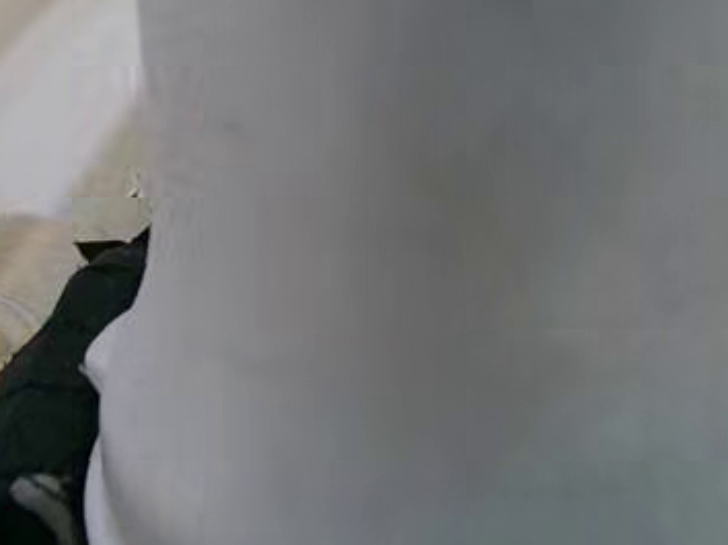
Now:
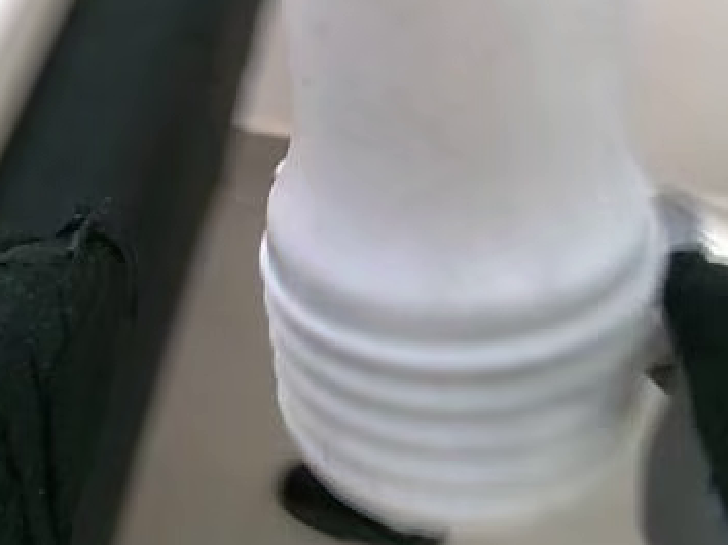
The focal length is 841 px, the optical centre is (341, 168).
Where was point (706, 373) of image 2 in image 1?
on the gripper
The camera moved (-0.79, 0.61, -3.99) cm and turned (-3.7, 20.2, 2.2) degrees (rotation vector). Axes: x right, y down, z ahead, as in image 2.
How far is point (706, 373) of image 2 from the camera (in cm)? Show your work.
Same point in image 1: it moves with the camera, so can't triangulate
Depth ≈ 8.5 cm
